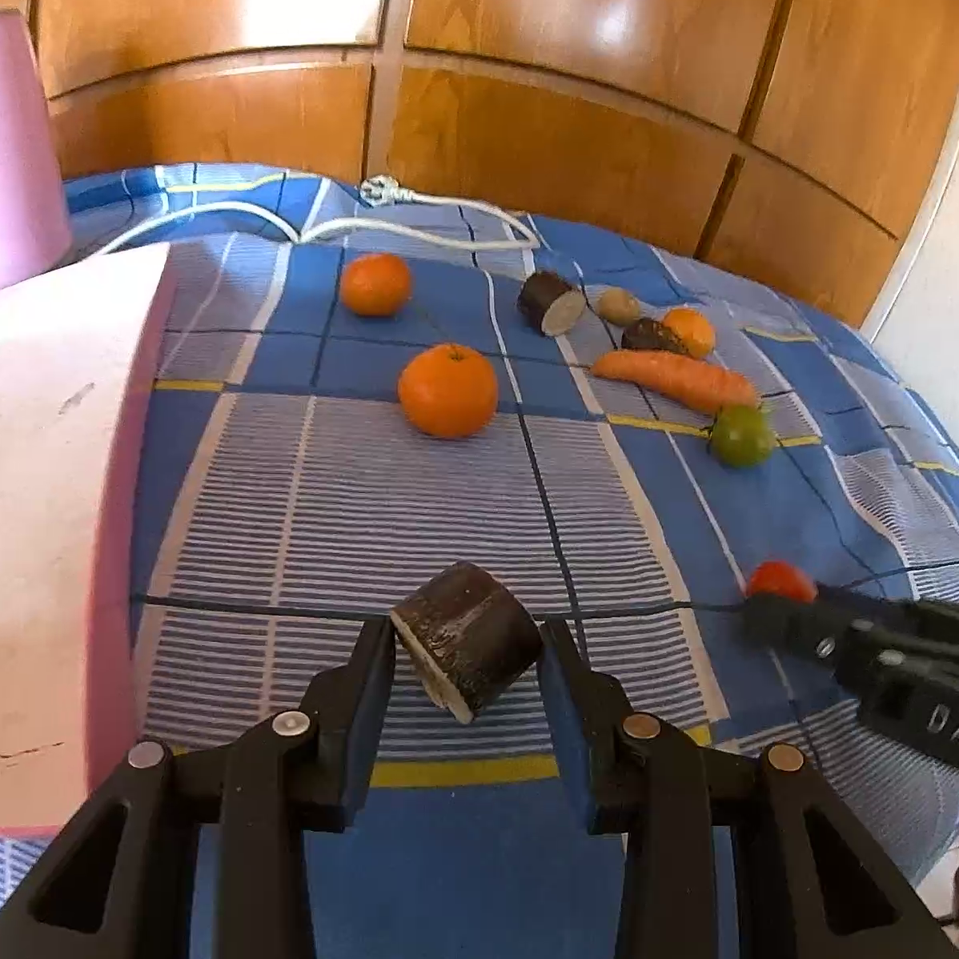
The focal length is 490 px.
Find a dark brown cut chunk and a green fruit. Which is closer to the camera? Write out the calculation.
Dark brown cut chunk: at (468, 638), depth ≈ 10.0 cm
Green fruit: at (742, 436), depth ≈ 21.1 cm
Depths: 10.0 < 21.1
Answer: dark brown cut chunk
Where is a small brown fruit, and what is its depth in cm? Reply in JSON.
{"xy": [618, 306], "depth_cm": 29.2}
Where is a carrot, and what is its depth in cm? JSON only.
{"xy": [672, 376], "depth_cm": 24.4}
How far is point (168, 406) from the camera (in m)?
0.177
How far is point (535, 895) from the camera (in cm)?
9.0
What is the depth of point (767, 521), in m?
0.199
